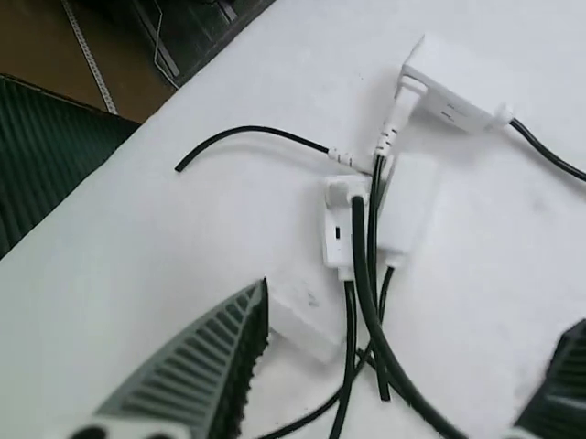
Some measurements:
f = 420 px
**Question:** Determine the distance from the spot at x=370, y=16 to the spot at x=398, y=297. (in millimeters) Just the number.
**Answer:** 163

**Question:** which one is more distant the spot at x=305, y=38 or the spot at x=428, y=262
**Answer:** spot at x=305, y=38

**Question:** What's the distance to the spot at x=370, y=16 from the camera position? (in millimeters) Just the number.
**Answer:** 246

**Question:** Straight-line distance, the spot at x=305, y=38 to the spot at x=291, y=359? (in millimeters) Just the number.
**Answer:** 193

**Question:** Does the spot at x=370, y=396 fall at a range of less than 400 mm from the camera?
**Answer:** yep

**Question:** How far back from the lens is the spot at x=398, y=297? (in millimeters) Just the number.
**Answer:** 221

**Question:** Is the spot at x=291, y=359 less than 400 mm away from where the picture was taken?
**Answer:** yep

